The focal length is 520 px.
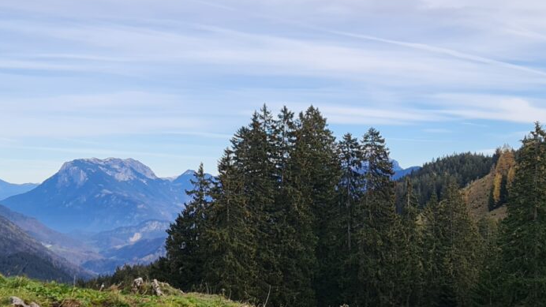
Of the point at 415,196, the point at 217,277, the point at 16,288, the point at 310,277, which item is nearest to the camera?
the point at 16,288

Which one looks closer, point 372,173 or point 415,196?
point 372,173

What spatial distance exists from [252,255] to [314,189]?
12335 mm

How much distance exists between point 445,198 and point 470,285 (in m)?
12.9

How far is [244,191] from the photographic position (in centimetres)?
4950

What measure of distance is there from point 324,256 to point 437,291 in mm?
16417

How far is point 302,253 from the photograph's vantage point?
5026 cm

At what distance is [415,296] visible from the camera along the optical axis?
5784 cm

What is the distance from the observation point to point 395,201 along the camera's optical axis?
54275mm

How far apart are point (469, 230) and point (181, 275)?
43382mm

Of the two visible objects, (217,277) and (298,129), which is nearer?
(217,277)

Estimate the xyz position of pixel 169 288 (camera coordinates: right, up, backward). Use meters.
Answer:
(-3.41, -4.45, -17.06)

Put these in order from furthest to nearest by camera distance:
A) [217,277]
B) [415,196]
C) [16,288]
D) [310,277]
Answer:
[415,196] → [310,277] → [217,277] → [16,288]

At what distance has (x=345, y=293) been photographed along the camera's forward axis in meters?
51.0

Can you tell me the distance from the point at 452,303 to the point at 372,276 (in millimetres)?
18854

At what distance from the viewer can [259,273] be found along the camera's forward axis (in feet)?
153

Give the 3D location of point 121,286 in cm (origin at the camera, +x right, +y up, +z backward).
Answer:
(-496, -440, -1710)

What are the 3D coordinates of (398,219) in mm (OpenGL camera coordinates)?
(12999, -6811, -53547)

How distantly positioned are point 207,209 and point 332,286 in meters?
16.3

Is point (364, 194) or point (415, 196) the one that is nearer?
point (364, 194)

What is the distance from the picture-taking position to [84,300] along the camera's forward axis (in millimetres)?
12885

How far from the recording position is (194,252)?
48.0m

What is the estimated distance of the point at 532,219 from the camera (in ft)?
161
